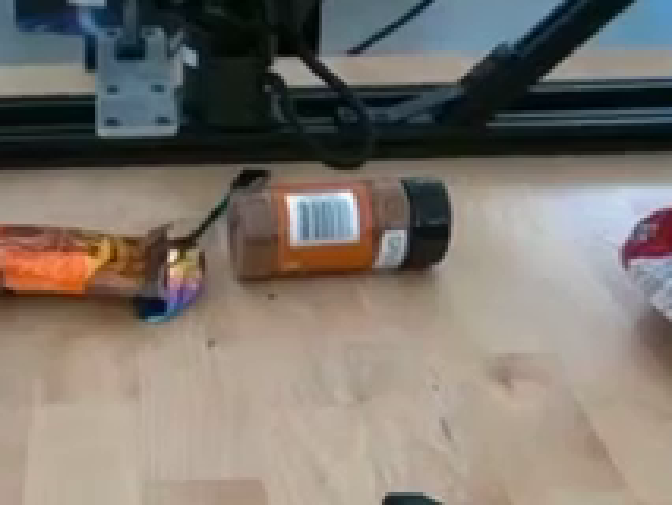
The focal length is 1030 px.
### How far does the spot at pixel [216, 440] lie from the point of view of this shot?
~16.4 in

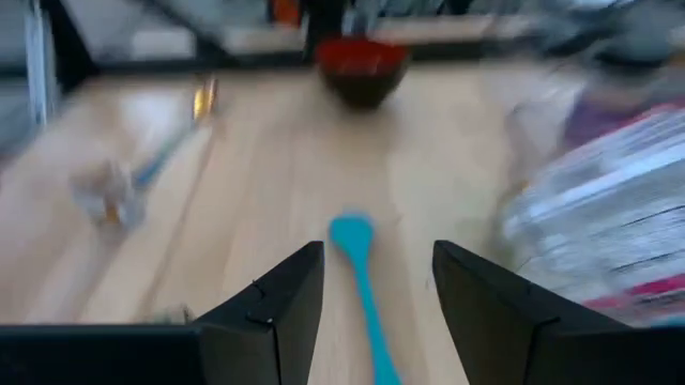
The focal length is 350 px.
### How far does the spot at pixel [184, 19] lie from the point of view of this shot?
~18.2 in

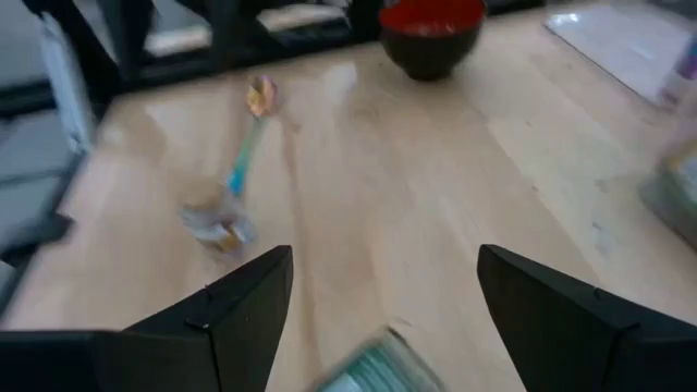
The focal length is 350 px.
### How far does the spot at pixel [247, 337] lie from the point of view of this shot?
~2.9 in

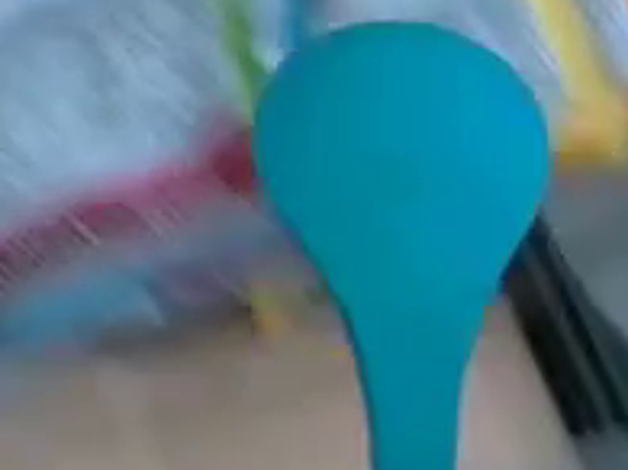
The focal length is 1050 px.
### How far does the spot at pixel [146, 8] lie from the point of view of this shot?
~10.8 in

